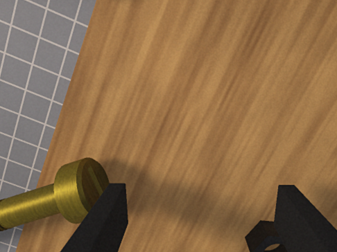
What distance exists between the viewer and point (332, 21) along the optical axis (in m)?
0.109

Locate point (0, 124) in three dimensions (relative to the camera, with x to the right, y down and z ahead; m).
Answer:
(-0.091, -0.001, 0.136)

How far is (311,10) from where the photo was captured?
109mm

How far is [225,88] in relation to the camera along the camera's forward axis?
0.121m

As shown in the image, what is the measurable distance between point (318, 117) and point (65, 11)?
13.9cm

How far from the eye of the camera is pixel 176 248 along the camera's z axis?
148mm

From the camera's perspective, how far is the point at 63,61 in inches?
4.90

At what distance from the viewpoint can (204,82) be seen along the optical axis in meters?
0.121

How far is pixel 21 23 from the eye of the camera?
0.121 m

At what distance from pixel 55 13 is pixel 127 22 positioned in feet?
0.115

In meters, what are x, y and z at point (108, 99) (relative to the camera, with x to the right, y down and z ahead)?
(-0.031, -0.014, 0.127)

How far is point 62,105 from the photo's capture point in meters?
0.129

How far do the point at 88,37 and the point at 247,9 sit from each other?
7.8 centimetres

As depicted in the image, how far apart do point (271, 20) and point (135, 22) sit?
0.065 metres

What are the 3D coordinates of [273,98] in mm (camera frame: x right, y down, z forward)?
(55, -14, 120)

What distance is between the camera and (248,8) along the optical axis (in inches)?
4.35
